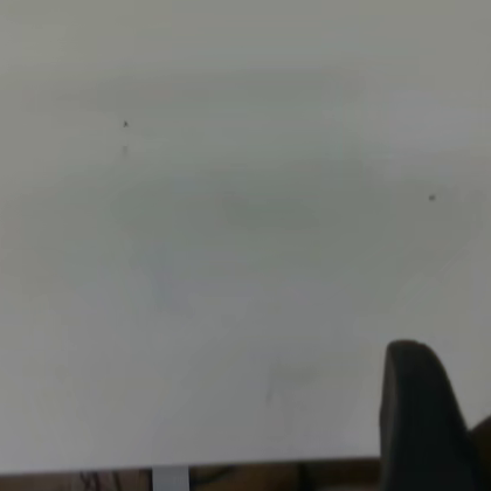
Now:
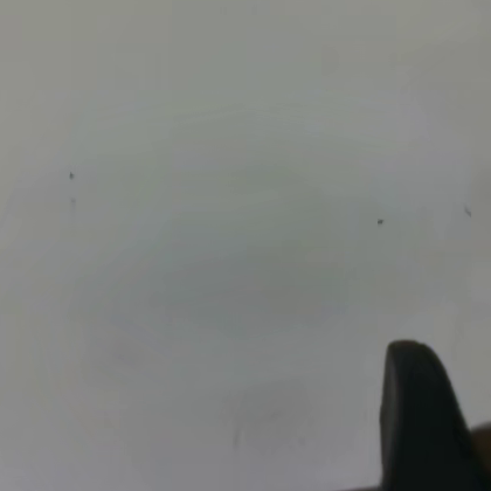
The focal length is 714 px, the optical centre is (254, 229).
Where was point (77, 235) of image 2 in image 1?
[126, 188]
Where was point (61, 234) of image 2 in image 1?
[110, 185]
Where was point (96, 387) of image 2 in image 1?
[135, 340]
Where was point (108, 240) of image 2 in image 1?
[155, 196]
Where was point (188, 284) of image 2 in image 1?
[231, 247]
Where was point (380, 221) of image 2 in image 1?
[430, 196]
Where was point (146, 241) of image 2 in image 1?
[193, 200]
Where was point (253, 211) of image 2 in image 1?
[301, 179]
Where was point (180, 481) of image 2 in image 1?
[210, 437]
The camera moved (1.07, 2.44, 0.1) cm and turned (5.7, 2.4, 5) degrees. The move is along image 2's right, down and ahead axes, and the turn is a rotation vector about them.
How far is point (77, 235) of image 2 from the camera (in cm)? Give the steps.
In image 1: (126, 188)
Lens distortion: small
With the camera's turn undone = (126, 188) rotated by (-5.7, -2.4, -5) degrees = (95, 272)
Shift in y = 272 − 235 = 37 px
Pixels from centre = 272 − 229 = 43 px
Depth = (focal length × move down − pixels from centre × move ahead) ÷ shift = (714 × 2.44 − 43 × 0.1) ÷ 37 = (1742.16 − 4.3) ÷ 37 = 1737.86 ÷ 37 = 47.0 cm
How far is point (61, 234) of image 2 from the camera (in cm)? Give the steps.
In image 1: (110, 185)
Lens distortion: small
With the camera's turn undone = (110, 185) rotated by (-5.7, -2.4, -5) degrees = (78, 270)
Shift in y = 270 − 234 = 36 px
Pixels from centre = 270 − 229 = 41 px
Depth = (focal length × move down − pixels from centre × move ahead) ÷ shift = (714 × 2.44 − 41 × 0.1) ÷ 36 = (1742.16 − 4.1) ÷ 36 = 1738.06 ÷ 36 = 48.3 cm
